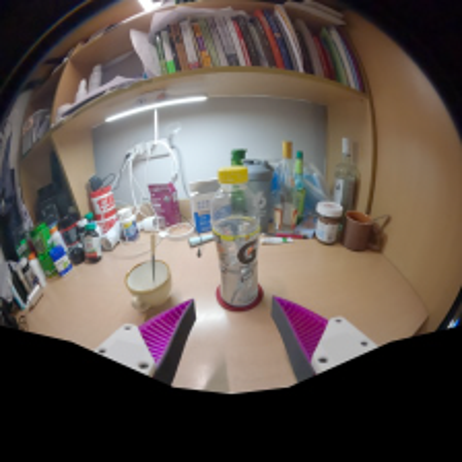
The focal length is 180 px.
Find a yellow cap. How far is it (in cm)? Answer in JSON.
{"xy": [227, 176], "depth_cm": 22.0}
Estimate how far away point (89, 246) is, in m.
0.423
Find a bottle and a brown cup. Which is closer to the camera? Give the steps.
Bottle: pixel (234, 213), depth ≈ 22.6 cm
Brown cup: pixel (361, 232), depth ≈ 40.9 cm
Compare the depths: 22.6 < 40.9
Answer: bottle
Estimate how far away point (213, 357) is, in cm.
22.2
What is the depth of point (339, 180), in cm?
49.4
